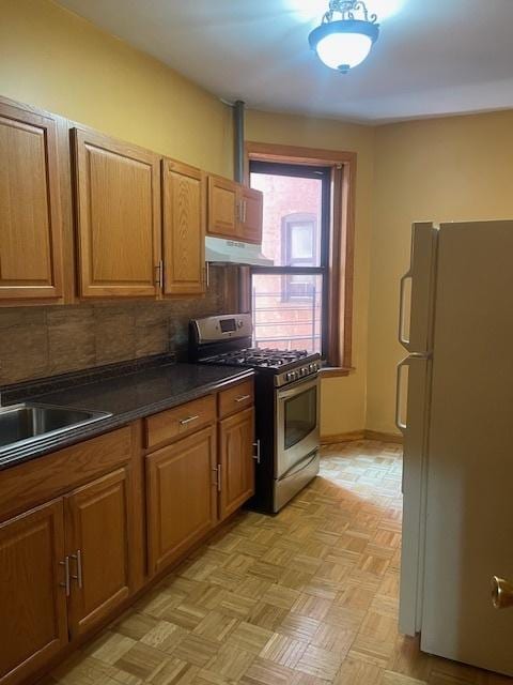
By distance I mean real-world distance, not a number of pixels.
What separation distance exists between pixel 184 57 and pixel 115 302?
146cm

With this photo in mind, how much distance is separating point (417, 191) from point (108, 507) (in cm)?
343

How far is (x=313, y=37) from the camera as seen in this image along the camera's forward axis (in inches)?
92.0

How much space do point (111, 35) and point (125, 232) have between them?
1.11 m

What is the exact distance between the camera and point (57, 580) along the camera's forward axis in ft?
5.56

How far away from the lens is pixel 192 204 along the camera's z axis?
2779 mm

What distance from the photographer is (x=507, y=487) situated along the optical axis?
171 centimetres

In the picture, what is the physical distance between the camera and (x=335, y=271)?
13.8 feet

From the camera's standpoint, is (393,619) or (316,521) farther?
(316,521)

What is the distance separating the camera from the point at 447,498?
181cm

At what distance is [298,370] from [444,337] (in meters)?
1.44

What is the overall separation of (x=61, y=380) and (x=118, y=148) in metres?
1.11

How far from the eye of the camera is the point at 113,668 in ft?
5.97

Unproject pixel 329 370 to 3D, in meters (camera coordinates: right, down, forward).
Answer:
(0.62, 0.24, 4.23)

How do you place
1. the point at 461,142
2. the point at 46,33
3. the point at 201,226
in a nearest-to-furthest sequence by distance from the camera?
1. the point at 46,33
2. the point at 201,226
3. the point at 461,142

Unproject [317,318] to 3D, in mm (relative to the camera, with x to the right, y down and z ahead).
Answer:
(530, -207, 4289)

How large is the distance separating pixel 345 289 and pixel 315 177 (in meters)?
0.96

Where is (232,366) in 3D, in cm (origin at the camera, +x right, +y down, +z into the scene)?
(-14, 14, 299)

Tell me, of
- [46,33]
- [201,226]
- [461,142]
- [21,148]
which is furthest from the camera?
[461,142]

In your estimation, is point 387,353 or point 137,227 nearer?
point 137,227

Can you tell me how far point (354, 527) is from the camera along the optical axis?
2.89 metres

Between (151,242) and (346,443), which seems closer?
(151,242)

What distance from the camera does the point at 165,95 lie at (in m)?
3.00
